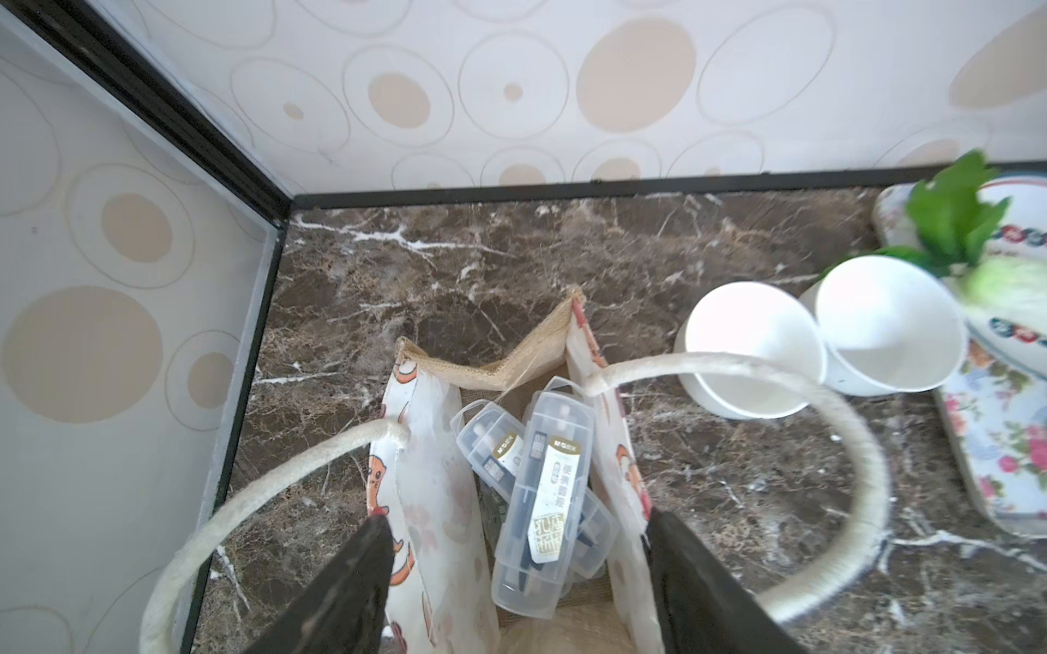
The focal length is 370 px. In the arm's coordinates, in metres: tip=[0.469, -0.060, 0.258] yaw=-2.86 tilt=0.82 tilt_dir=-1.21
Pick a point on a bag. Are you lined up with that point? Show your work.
Bag: at (441, 614)
Going straight down, the gripper lands at: (540, 495)
Offset right in the picture ~ -0.061 m
Offset up in the picture ~ -0.062 m
Picture right, in the arm's axes = (cos(yaw), sin(yaw)) = (cos(-2.86), sin(-2.86)) = (-0.961, -0.278)
Picture up, in the arm's axes = (-sin(yaw), cos(yaw)) = (0.278, -0.961)
Move = offset right * picture right + offset up * picture up = -0.061 * (-0.961, -0.278) + (-0.062) * (0.278, -0.961) = (0.041, 0.077) m
New position = tip + move = (0.469, -0.060) + (0.041, 0.077) = (0.510, 0.017) m
Length of the move = sqrt(0.041**2 + 0.077**2) = 0.087 m
Lined up (within 0.02 m)? 0.087 >= 0.02, so no
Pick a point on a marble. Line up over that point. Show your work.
Marble: at (452, 276)
Going straight down, the gripper lands at: (540, 495)
Offset right in the picture ~ -0.095 m
Offset up in the picture ~ 0.199 m
Picture right, in the arm's axes = (cos(yaw), sin(yaw)) = (cos(-2.86), sin(-2.86)) = (-0.961, -0.278)
Picture up, in the arm's axes = (-sin(yaw), cos(yaw)) = (0.278, -0.961)
Move = offset right * picture right + offset up * picture up = -0.095 * (-0.961, -0.278) + 0.199 * (0.278, -0.961) = (0.147, -0.165) m
New position = tip + move = (0.469, -0.060) + (0.147, -0.165) = (0.616, -0.225) m
Length of the move = sqrt(0.147**2 + (-0.165)**2) = 0.221 m
Lined up already (within 0.02 m)? 0.221 >= 0.02, so no
